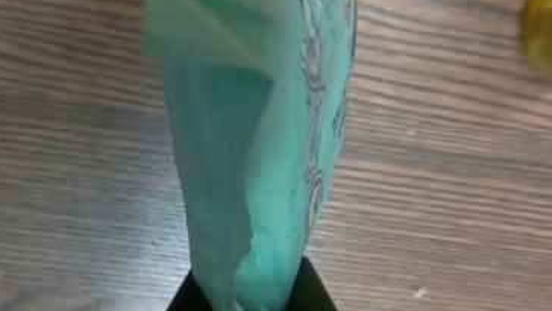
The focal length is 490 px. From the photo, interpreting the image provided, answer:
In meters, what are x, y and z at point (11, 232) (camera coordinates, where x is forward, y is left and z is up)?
(0.200, 0.110, -0.032)

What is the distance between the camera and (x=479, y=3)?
0.610 feet

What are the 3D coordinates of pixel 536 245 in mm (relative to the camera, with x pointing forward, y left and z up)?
(239, -119, -41)

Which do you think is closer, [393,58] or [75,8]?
[75,8]

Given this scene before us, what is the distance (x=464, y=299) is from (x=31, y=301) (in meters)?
0.20

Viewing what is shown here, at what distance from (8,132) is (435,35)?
6.61 inches

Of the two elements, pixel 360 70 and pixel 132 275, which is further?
pixel 132 275

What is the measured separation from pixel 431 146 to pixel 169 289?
0.13 meters

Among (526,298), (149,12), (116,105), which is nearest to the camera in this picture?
(149,12)

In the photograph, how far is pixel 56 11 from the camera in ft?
0.54

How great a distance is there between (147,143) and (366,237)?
104 millimetres

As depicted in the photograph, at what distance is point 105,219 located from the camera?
0.20 m

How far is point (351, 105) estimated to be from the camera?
0.645ft

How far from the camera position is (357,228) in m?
0.22

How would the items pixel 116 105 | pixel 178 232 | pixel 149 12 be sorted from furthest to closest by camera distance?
pixel 178 232 > pixel 116 105 > pixel 149 12

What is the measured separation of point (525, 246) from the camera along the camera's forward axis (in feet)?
0.78

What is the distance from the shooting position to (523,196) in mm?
226

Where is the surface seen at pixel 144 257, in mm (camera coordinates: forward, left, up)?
(214, 57, -44)

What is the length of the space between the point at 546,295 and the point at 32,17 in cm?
26.0

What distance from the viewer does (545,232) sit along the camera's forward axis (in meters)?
0.24

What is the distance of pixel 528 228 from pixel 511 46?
8.7 cm

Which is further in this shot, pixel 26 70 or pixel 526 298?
pixel 526 298

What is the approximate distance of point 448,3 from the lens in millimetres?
184
